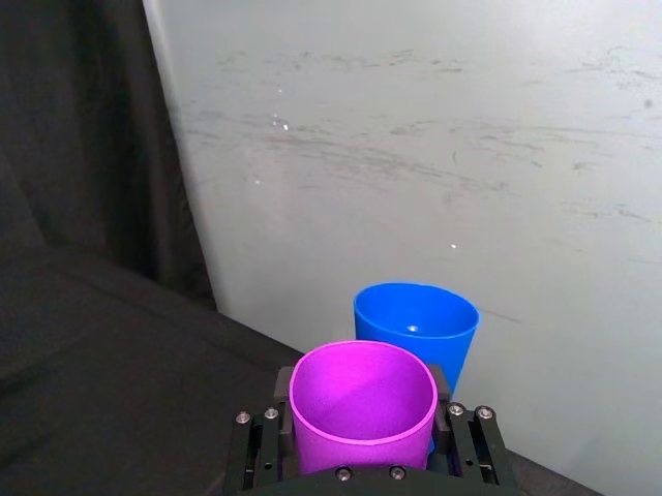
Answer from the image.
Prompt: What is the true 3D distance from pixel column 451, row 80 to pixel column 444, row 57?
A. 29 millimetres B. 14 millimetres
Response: A.

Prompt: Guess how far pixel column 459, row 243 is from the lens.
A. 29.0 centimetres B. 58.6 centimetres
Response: B.

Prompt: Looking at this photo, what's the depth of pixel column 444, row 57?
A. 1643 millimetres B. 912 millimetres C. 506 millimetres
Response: C.

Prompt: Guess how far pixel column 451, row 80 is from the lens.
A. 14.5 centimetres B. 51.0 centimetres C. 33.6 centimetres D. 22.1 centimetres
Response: B.

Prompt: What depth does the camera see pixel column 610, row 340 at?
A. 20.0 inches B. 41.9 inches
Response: A.

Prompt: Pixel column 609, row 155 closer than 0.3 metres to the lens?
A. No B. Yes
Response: A.

